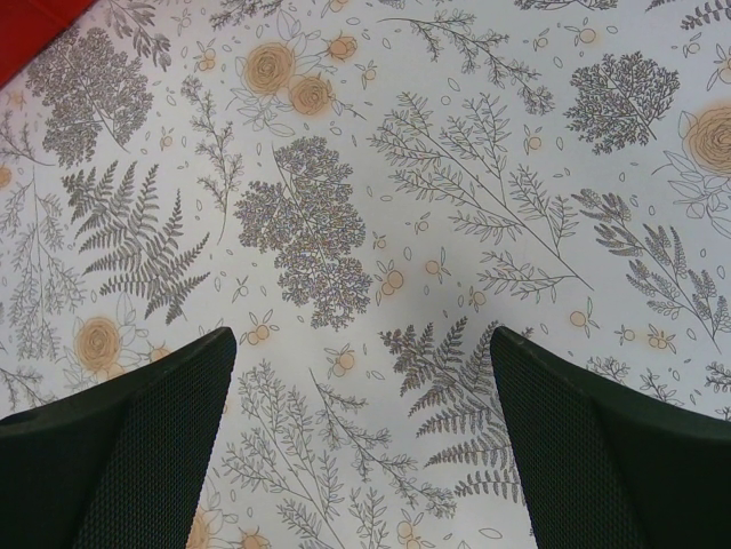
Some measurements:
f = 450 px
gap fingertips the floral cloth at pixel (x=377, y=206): 6.1 in.
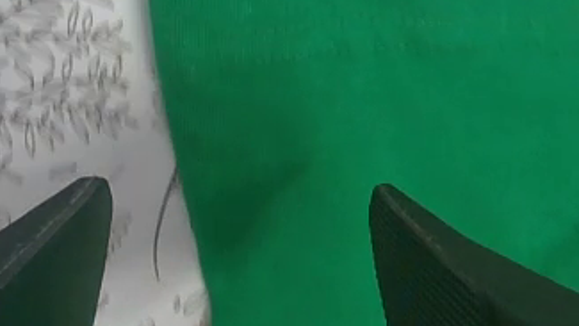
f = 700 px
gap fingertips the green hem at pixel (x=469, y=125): 2.6 in.
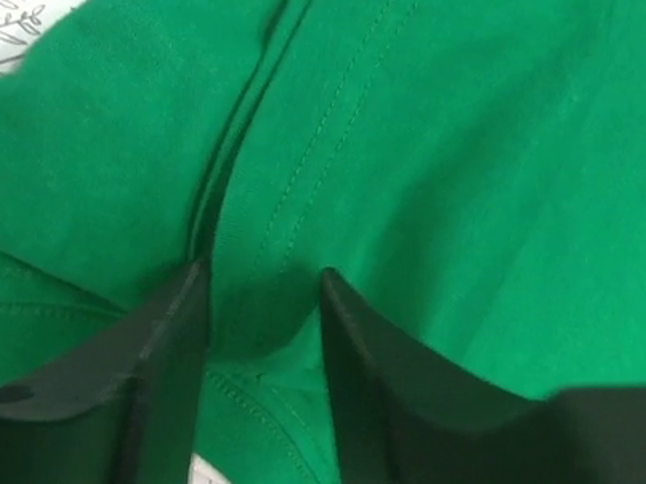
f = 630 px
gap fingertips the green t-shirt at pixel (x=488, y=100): 3.2 in.
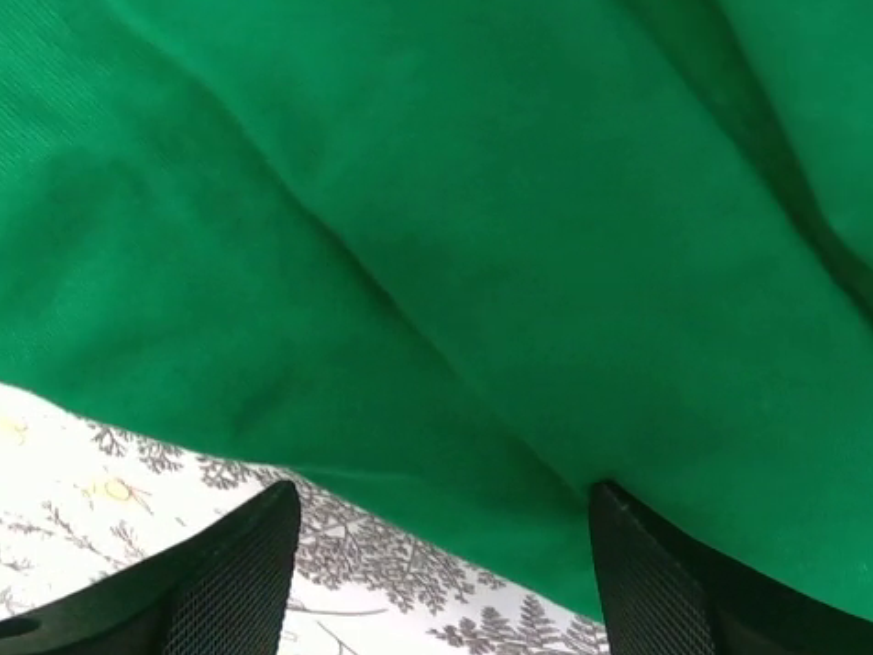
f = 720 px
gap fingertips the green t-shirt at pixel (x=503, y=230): 2.4 in.
